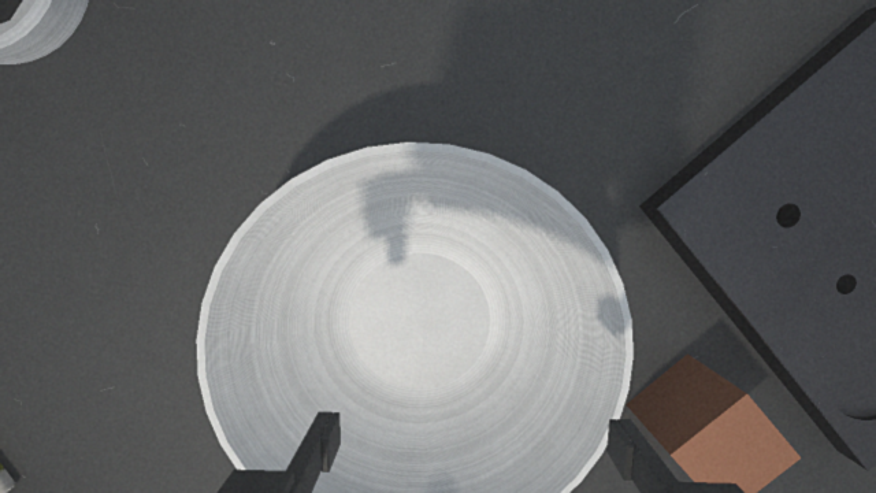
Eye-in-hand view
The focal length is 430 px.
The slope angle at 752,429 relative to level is 0°.
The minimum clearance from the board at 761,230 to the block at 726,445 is 29mm.
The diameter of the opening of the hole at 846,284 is 10mm.
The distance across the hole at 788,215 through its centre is 12mm.
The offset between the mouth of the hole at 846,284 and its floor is 7mm.
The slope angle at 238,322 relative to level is 61°.
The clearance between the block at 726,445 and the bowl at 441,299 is 40mm.
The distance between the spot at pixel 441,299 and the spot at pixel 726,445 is 148mm.
